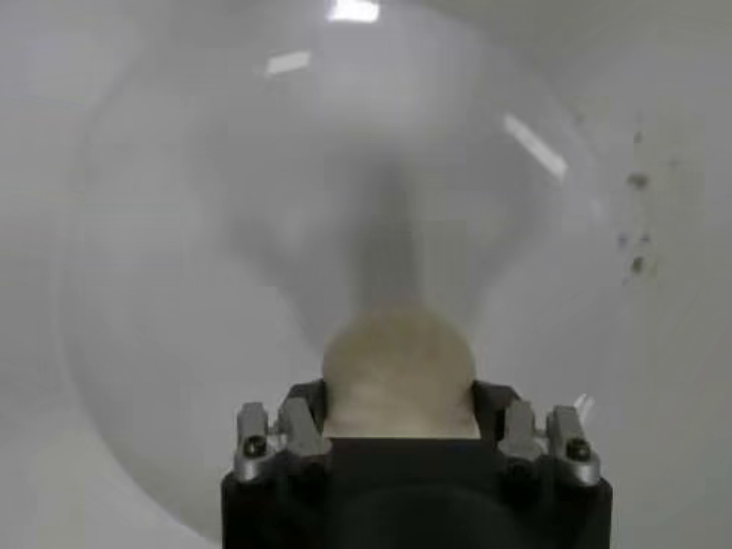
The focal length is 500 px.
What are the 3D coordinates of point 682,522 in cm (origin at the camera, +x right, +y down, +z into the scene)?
(21.6, 16.9, 32.8)

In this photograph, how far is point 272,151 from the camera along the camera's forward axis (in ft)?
0.95

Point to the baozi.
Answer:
(398, 372)

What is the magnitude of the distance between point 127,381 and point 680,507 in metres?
0.36

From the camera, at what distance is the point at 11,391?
0.890ft

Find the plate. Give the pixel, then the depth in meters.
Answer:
(178,284), 0.279 meters

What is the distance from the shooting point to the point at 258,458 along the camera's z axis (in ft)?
0.47

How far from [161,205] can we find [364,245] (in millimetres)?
117

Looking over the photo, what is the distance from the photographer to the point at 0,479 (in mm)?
269

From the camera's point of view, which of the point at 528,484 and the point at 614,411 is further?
the point at 614,411

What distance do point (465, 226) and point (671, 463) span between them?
0.22 meters

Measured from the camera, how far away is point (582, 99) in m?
0.33

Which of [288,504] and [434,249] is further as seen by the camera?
[434,249]

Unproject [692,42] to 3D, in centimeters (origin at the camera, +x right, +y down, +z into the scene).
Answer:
(23.1, -16.4, 34.3)

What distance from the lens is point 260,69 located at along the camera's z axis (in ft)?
0.92

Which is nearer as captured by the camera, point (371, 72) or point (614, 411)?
point (371, 72)

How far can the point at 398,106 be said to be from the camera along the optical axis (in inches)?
11.71

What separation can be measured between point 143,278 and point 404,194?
0.516 ft

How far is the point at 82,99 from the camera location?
0.934 feet
